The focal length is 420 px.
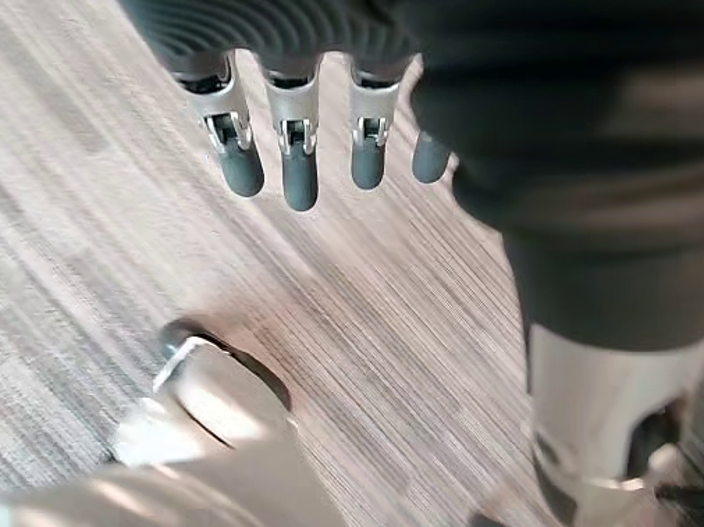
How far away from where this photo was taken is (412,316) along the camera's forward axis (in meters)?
0.617

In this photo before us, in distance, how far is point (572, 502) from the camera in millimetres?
71

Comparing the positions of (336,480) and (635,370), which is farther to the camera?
(336,480)

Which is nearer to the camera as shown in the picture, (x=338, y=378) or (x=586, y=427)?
(x=586, y=427)

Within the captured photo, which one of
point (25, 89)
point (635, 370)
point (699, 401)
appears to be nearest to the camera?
point (635, 370)

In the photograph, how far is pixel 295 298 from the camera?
0.567m

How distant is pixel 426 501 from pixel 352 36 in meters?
0.624

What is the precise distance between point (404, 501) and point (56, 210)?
57.4 cm

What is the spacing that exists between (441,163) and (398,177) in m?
0.506

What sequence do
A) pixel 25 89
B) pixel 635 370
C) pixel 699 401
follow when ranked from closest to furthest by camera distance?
pixel 635 370, pixel 25 89, pixel 699 401

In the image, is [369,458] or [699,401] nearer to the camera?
[369,458]

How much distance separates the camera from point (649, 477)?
0.213 ft

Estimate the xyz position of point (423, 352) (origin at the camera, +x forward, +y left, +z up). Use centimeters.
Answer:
(61.2, -10.2, -12.8)

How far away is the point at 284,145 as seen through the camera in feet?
0.494

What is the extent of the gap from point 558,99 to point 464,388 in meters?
0.627

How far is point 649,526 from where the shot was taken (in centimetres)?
68.0

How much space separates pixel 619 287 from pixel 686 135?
0.72 inches

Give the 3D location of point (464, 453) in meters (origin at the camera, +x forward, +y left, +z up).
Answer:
(0.605, -0.156, -0.267)

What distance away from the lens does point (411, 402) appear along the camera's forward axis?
59.3 centimetres

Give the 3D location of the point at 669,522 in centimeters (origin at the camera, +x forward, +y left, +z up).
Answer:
(69.5, -50.3, -41.0)

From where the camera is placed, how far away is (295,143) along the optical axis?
0.480ft

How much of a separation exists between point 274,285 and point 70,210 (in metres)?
0.266

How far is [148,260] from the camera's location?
51.6 centimetres
